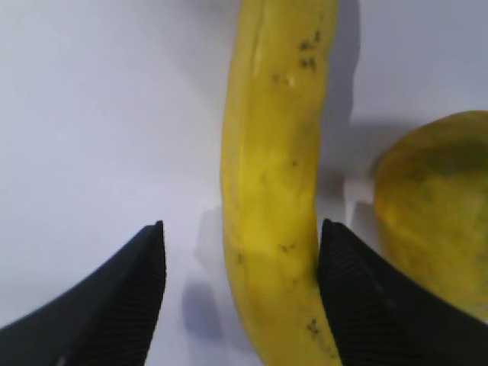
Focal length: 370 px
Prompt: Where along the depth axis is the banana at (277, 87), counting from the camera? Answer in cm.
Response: approx. 12.2 centimeters

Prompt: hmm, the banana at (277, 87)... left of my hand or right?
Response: right

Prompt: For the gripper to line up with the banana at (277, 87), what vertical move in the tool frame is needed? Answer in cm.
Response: up 4.7 centimeters

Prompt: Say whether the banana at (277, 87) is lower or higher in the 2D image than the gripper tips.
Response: higher

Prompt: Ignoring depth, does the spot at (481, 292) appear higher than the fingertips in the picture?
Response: no

